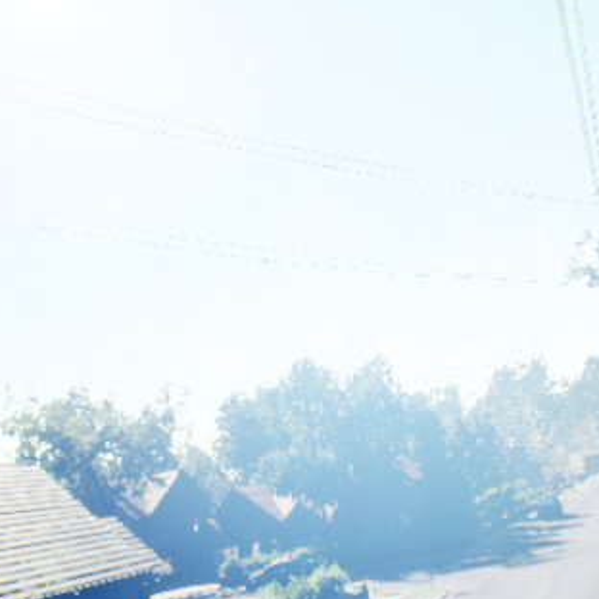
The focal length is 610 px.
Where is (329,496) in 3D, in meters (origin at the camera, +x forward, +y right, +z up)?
(44.60, 2.50, -14.00)

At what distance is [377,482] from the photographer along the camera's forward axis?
141 feet

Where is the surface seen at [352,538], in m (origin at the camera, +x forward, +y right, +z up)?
(44.47, 4.14, -17.00)

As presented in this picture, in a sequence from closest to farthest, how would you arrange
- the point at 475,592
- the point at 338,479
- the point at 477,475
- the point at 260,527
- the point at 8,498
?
the point at 8,498 → the point at 475,592 → the point at 338,479 → the point at 477,475 → the point at 260,527

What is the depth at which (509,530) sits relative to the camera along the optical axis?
45746 mm

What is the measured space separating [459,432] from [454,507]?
10481mm

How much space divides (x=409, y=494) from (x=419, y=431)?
9033mm

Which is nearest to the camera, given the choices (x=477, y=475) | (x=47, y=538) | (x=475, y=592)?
(x=47, y=538)

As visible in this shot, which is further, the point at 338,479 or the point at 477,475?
the point at 477,475

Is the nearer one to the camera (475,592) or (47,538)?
(47,538)

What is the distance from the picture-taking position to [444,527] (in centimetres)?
4203

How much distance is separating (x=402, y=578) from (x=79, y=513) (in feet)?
60.6

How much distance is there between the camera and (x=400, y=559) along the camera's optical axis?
4183cm

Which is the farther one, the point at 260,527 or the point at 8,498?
the point at 260,527

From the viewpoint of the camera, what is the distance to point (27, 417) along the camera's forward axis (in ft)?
182

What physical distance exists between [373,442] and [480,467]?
10775 mm

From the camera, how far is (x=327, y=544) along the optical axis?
1642 inches

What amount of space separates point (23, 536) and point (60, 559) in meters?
1.38

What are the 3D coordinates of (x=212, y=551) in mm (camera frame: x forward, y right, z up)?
(63368, -8030, -24857)

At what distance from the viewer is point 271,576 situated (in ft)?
136

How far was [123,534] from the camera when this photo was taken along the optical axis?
75.4ft

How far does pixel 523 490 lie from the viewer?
70.1 meters

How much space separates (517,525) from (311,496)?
56.4ft
